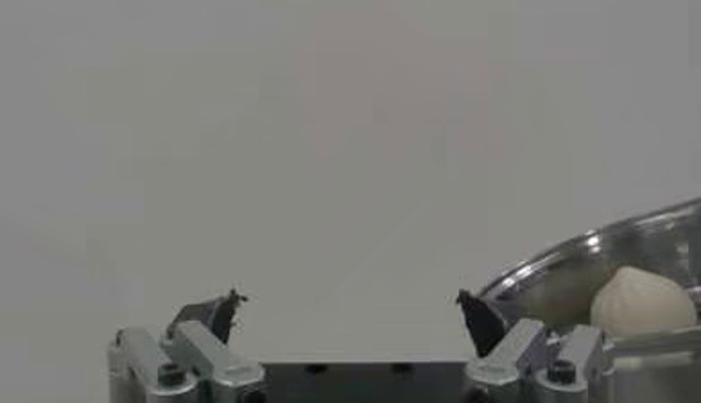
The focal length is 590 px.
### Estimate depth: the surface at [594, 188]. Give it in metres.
0.673 m

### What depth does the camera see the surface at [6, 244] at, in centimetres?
55.6 cm

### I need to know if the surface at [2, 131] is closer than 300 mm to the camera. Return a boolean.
False

